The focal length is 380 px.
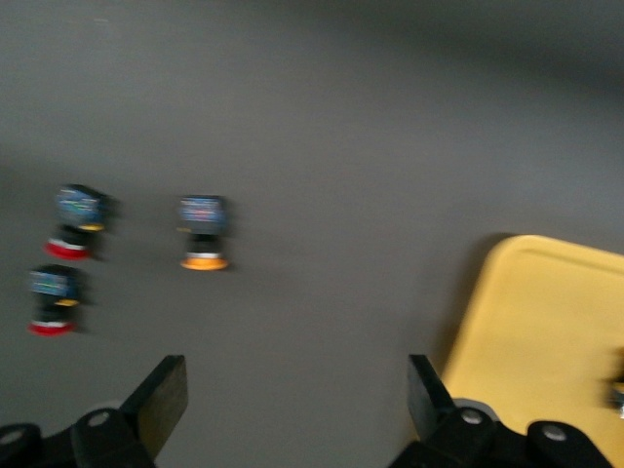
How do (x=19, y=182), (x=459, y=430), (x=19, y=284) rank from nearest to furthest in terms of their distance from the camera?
(x=459, y=430) < (x=19, y=182) < (x=19, y=284)

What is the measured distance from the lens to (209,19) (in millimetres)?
372

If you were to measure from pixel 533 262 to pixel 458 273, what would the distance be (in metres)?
0.081

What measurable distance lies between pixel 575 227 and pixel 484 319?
0.138 meters

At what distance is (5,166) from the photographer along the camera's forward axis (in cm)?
41.5

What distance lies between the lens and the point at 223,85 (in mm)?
385

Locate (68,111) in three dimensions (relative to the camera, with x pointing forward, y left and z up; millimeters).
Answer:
(399, 263, 132)

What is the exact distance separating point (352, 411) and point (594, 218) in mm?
353

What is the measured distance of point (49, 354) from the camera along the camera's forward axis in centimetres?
46.9

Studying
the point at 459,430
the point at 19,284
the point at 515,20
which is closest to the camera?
the point at 459,430

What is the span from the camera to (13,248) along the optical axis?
43.8 cm

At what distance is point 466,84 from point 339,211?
7.08 inches

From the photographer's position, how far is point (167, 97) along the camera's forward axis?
391mm

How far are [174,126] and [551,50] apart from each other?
1.268 feet

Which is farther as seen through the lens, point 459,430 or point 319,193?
point 319,193

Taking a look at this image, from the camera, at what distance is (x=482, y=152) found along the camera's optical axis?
0.389 metres

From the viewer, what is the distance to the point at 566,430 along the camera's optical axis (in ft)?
0.316

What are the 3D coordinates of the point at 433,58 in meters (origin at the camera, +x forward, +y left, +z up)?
(0.371, -0.117, 0.175)

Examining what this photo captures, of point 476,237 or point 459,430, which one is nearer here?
point 459,430

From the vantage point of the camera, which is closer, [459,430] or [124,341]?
[459,430]

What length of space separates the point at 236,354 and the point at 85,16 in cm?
39.8

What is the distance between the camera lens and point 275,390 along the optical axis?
1.529ft

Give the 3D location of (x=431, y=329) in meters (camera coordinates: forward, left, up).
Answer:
(0.437, -0.135, -0.109)
